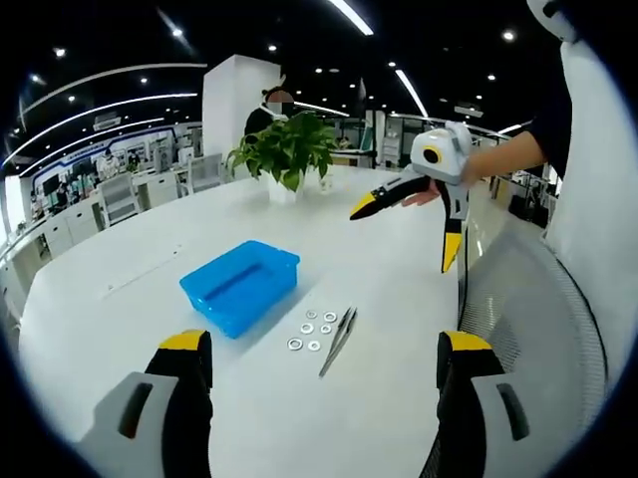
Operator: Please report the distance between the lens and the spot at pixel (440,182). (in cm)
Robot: About 25.8 cm from the camera.
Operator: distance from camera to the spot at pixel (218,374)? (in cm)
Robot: 18.7 cm from the camera.
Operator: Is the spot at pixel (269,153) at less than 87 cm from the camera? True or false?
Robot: true
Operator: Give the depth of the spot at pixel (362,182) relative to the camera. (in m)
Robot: 1.150 m, roughly.
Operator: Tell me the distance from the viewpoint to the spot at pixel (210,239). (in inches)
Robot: Estimated at 19.5 in.
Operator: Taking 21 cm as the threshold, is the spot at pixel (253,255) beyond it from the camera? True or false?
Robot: true
